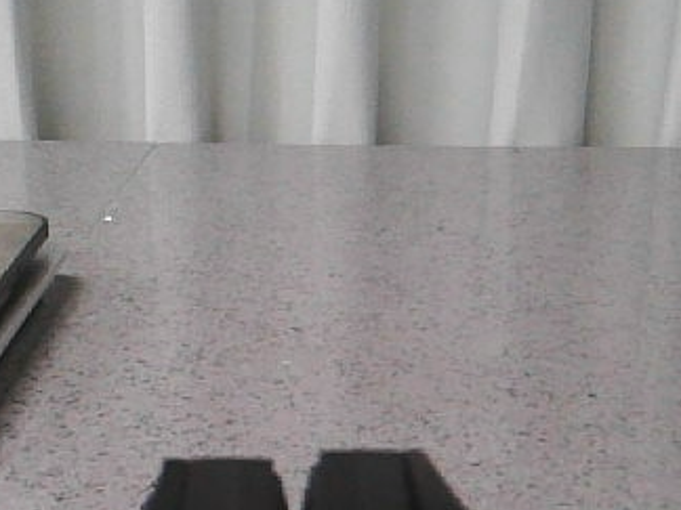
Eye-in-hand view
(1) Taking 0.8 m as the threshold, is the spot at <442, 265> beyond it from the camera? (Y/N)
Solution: N
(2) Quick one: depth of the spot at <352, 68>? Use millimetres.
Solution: 779 mm
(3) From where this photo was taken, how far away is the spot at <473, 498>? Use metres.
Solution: 0.329 m
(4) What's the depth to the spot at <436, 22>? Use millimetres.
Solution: 780 mm
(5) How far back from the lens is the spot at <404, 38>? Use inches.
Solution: 30.9 in
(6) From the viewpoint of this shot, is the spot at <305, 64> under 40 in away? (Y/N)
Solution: Y
